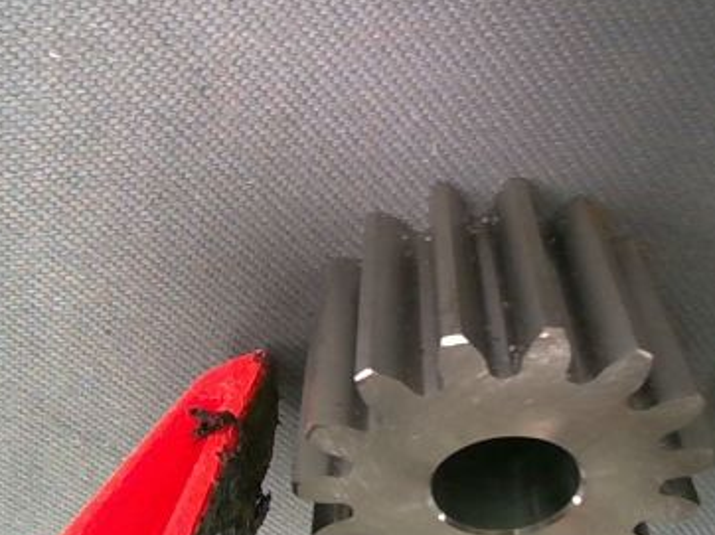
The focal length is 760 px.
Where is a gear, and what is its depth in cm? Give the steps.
Location: (500, 403)
Edge pixels: (294, 476), (667, 319)
Span in the image = √((667 - 294)² + (476 - 319)²) = 405 px
Physical span ≈ 4.0 cm
Distance = focal length · physical span / span in the image = 760 · 4.0 / 405 = 7.5 cm
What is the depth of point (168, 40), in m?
0.075
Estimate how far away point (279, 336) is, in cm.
9.5
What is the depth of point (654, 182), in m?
0.086
